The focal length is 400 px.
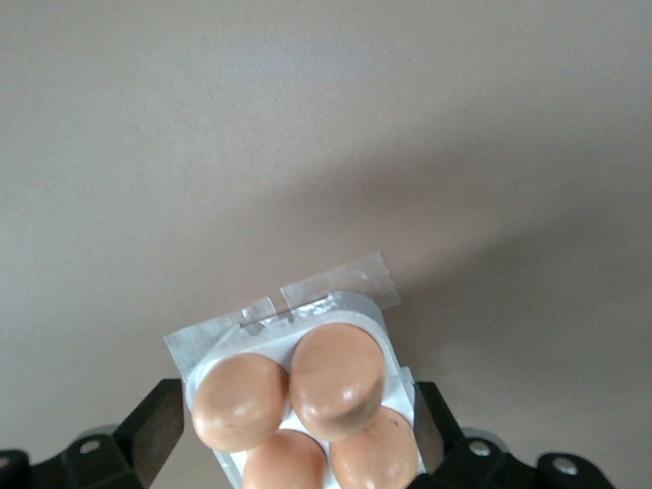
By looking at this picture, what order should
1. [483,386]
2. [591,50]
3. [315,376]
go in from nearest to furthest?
[315,376] → [591,50] → [483,386]

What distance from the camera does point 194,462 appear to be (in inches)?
9.59

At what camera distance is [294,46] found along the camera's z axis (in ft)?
0.61

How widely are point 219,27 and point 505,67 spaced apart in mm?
134

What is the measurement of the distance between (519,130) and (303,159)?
104 millimetres

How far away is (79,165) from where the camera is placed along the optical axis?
207mm

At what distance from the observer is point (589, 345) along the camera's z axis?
206 mm

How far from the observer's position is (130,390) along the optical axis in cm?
23.6

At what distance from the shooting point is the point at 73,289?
0.22 meters

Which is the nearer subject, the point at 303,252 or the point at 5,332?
the point at 303,252

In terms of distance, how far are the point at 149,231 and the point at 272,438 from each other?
0.405 ft

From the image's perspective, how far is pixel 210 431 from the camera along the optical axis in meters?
0.15

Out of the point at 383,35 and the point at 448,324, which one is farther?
the point at 448,324

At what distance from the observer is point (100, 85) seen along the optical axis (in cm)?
19.7

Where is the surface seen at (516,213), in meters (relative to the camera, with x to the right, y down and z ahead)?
(0.094, -0.015, 0.194)

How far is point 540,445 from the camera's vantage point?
0.727 feet

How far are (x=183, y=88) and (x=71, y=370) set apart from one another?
0.18m

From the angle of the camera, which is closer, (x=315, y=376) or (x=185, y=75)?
(x=315, y=376)

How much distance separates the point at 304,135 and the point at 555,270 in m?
0.14

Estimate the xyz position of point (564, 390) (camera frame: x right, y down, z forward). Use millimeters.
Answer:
(131, 80, 213)

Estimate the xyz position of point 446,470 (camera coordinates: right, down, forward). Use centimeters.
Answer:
(2.9, 5.5, 9.5)

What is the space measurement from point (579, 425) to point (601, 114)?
6.51 inches

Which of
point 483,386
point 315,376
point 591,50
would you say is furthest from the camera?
point 483,386
